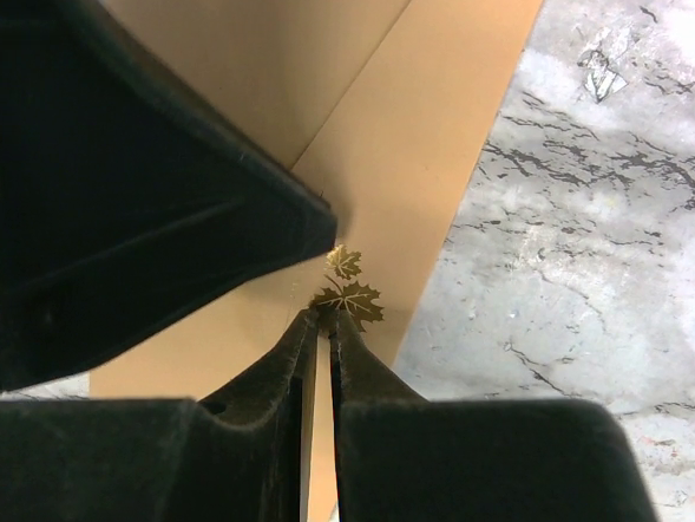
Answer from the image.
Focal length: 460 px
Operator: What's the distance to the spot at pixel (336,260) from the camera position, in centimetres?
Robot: Close to 14.3 cm.
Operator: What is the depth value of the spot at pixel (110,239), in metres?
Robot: About 0.085 m.
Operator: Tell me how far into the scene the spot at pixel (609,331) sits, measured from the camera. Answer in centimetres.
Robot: 13.7 cm or so.
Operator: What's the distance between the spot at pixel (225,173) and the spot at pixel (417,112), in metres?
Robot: Straight line: 0.055 m.
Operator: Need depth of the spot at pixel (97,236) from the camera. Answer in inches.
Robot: 3.3 in from the camera.
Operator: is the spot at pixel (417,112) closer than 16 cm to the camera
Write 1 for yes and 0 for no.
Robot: 1
